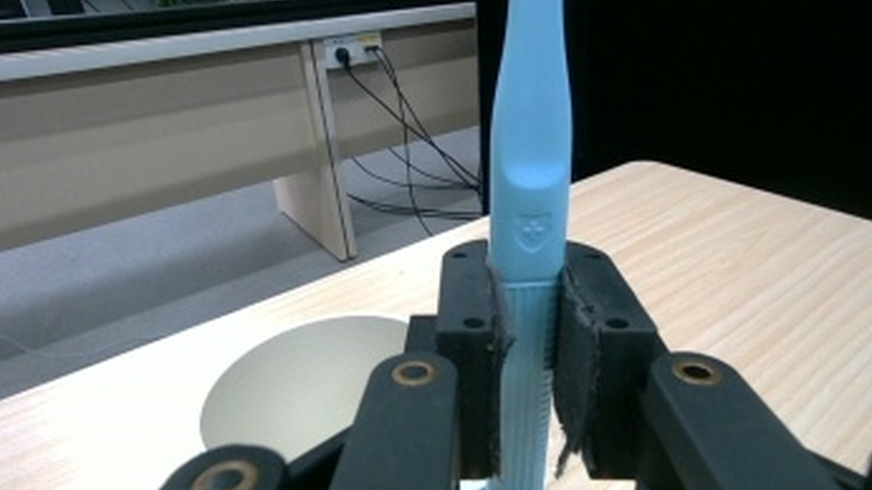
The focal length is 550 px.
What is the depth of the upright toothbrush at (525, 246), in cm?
8.7
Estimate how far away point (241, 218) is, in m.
2.04
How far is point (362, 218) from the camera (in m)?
1.89
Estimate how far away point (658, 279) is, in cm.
37.6
